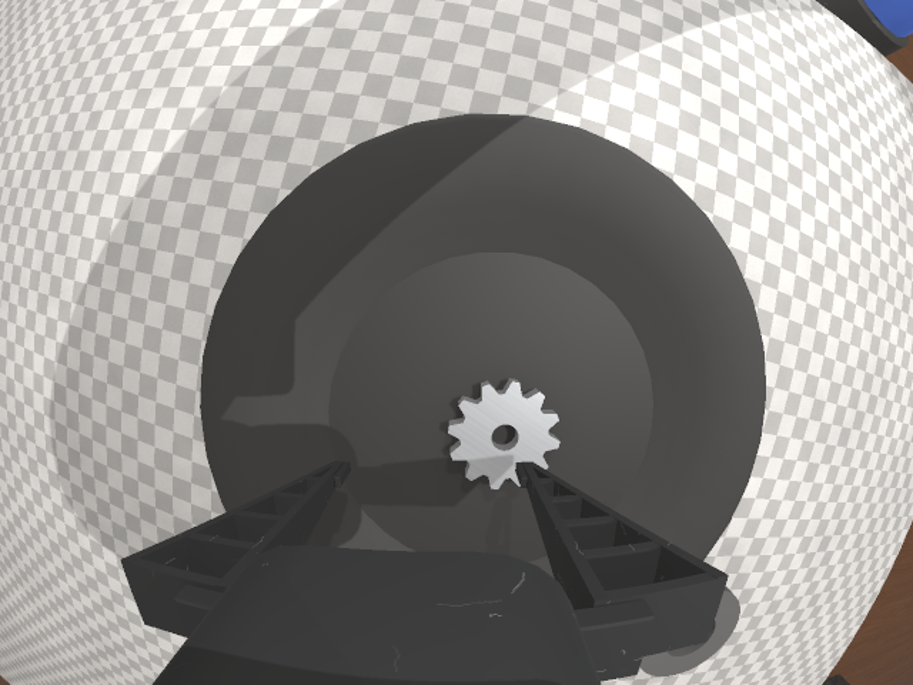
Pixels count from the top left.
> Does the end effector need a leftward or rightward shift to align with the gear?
Pretty sure it's right.
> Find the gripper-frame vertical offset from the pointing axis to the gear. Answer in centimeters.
Around 1.8cm up, I think.
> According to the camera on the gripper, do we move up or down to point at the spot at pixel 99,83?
The answer is up.
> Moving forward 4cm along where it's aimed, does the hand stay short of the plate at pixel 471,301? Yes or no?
No.
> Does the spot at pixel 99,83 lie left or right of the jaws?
It's left for the spot at pixel 99,83.
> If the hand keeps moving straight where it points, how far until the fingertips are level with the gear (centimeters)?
1.2cm or so.
